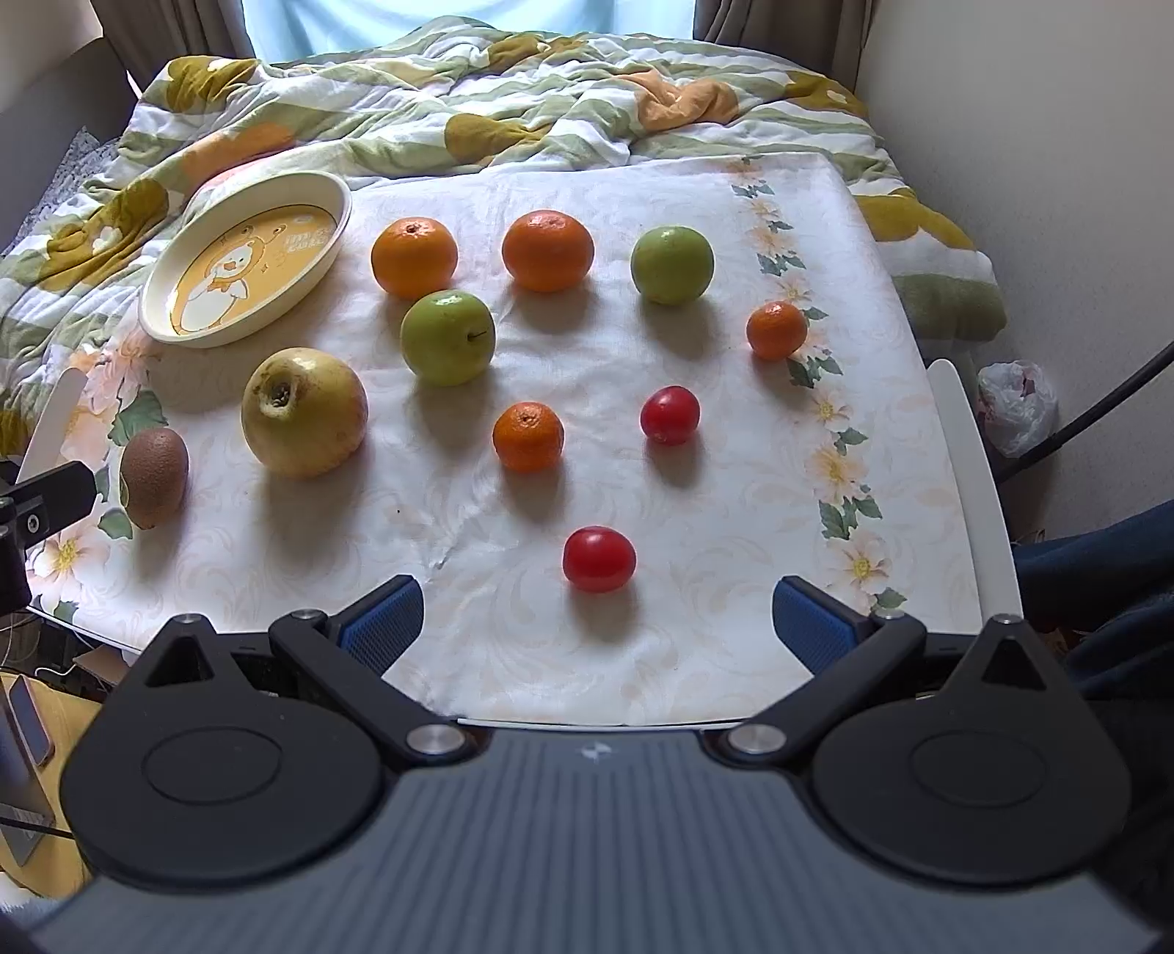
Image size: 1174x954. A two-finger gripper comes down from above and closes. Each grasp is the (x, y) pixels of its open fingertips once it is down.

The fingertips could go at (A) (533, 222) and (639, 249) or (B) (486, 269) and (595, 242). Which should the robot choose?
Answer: B

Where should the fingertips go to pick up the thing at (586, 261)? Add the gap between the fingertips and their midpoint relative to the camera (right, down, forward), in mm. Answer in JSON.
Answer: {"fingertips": [[479, 269], [611, 249]], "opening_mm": 88, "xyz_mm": [-31, -127, 344]}

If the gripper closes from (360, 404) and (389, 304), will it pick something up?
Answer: No

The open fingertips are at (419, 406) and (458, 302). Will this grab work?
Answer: Yes

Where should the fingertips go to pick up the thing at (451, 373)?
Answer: [[382, 357], [523, 341]]

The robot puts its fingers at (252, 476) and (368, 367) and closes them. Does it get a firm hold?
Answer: Yes

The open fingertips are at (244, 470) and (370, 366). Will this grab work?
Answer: Yes

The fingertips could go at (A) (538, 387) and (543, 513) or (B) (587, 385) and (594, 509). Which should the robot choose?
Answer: A

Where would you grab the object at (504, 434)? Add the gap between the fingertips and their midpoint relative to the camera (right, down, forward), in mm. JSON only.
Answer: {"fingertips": [[476, 457], [583, 437]], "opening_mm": 56, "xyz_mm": [-32, -2, 280]}

